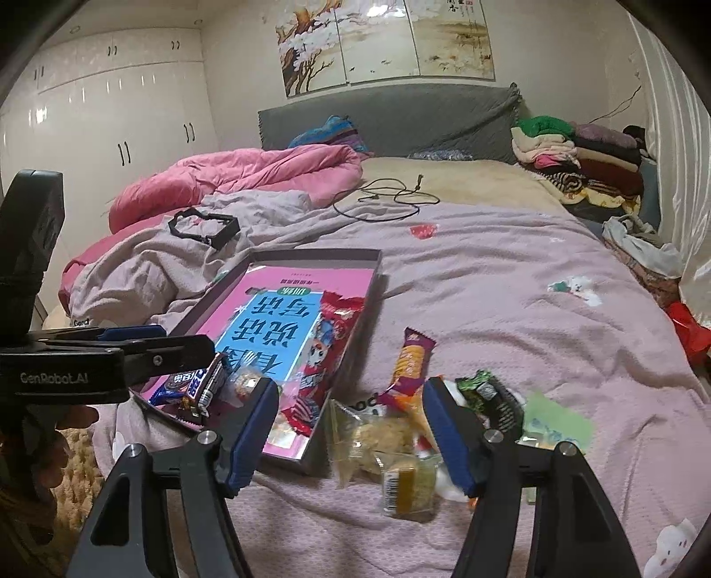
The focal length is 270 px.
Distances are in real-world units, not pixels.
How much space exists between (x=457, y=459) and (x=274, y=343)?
25.1cm

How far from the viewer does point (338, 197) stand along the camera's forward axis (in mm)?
841

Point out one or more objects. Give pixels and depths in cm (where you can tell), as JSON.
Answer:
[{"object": "clear-wrapped pastry", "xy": [385, 434]}, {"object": "pale green sachet", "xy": [558, 423], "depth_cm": 16.6}, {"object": "bedspread", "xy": [511, 285], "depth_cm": 31.8}, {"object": "orange-and-purple bar", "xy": [411, 363], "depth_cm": 22.4}, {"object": "green packet", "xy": [482, 391], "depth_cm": 17.6}, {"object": "small boxed cake", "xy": [409, 489], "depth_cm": 13.7}]

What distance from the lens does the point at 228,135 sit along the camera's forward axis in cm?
227.6

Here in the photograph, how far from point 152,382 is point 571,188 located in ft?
5.872

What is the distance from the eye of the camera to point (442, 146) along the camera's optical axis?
5.380ft

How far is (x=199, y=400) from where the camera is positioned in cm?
18.9

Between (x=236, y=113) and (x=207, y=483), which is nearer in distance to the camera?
(x=207, y=483)

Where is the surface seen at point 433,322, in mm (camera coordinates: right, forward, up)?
(88, 287, -13)

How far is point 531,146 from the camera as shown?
118.0 cm

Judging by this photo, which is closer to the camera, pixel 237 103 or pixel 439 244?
pixel 439 244

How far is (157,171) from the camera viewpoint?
5.817 ft

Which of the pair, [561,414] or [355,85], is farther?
[355,85]

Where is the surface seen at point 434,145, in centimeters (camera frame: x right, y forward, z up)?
(59.8, 165.7, 120.3)

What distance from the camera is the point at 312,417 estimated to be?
0.641ft

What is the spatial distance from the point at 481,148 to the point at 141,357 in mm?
2131

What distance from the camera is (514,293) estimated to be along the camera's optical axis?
30.2cm

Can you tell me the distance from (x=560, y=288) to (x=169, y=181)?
1.016 meters
